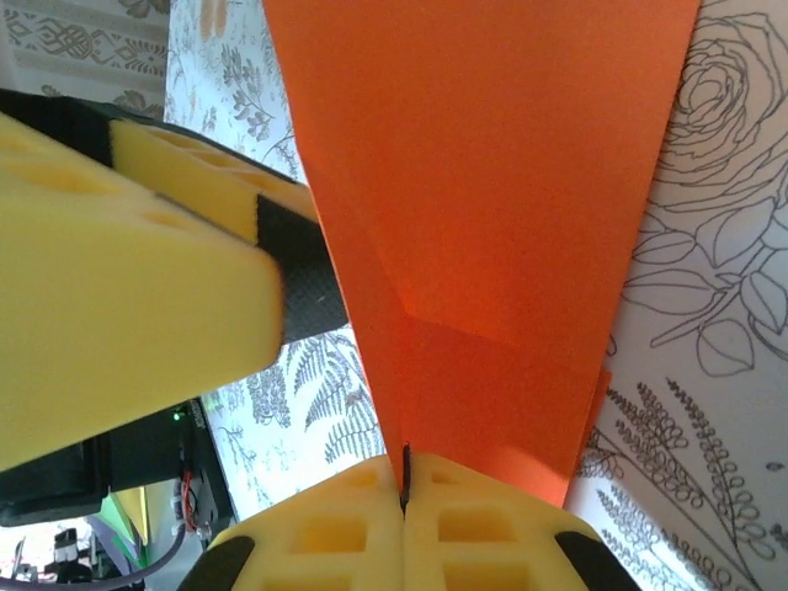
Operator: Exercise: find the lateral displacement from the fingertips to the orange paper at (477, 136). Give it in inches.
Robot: Right by 0.6 inches.
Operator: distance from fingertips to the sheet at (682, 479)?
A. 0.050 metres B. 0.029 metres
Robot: A. 0.050 metres
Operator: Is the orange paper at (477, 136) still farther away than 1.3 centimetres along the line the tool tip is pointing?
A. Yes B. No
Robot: A. Yes
